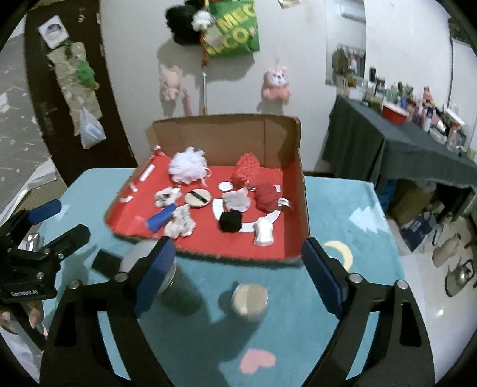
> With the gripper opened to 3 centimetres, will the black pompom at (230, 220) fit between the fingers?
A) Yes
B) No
B) No
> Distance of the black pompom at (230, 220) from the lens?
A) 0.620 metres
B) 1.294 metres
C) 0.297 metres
C) 0.297 metres
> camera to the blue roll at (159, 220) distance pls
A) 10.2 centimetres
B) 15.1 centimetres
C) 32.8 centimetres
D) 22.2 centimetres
C) 32.8 centimetres
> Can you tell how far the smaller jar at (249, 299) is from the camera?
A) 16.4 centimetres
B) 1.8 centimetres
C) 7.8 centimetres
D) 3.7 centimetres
A) 16.4 centimetres
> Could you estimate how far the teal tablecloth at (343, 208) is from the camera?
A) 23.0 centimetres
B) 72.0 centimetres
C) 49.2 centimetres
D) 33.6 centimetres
D) 33.6 centimetres
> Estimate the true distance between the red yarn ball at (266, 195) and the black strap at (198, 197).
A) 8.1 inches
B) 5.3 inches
B) 5.3 inches
